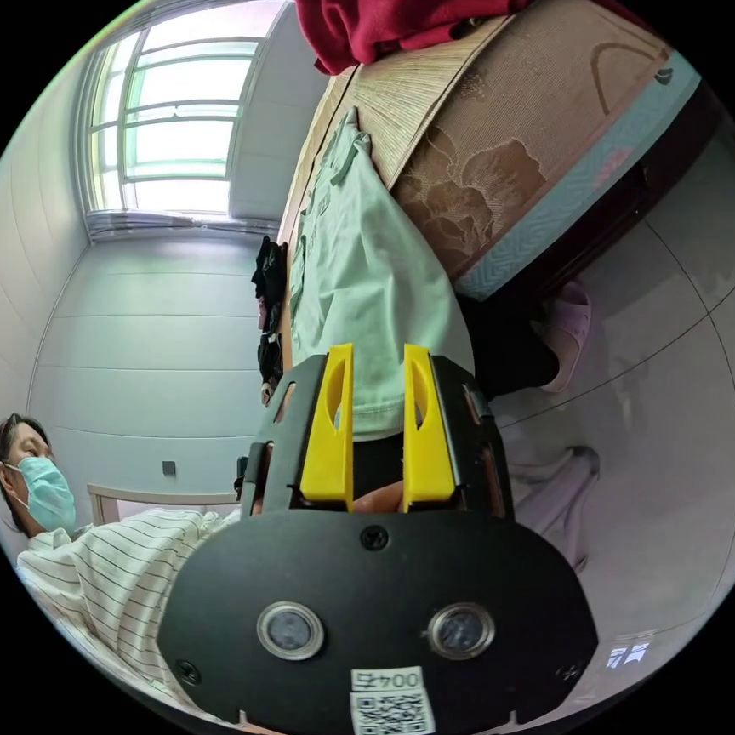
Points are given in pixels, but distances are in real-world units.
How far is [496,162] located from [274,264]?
1.226 meters

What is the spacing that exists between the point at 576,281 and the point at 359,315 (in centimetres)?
75.9

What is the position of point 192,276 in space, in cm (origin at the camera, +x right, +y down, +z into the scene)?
(-217.9, -110.1, 233.0)

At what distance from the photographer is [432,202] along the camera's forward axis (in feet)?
0.841

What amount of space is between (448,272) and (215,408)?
250.1 centimetres

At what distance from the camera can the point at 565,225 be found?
0.255m

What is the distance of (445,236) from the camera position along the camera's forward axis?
29.7cm

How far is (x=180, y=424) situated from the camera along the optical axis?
1892 millimetres

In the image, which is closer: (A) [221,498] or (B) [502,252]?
(B) [502,252]

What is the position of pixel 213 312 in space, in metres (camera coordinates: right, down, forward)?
(-1.777, -0.615, 2.354)

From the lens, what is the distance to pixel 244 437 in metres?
2.171

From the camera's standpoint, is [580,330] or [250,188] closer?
[580,330]

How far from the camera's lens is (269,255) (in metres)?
1.172

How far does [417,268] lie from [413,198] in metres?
0.102

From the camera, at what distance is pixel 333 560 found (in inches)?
1.69

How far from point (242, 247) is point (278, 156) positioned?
1.291 meters

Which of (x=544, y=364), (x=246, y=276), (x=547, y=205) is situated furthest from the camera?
(x=246, y=276)

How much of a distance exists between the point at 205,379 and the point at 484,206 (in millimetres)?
2674

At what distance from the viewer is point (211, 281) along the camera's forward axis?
2.430 m

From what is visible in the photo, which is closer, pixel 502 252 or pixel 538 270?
pixel 502 252

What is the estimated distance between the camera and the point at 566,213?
9.17 inches

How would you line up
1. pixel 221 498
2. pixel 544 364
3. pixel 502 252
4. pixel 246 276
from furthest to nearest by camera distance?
1. pixel 246 276
2. pixel 221 498
3. pixel 544 364
4. pixel 502 252

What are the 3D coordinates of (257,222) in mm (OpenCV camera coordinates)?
(-1512, -1932, 2634)
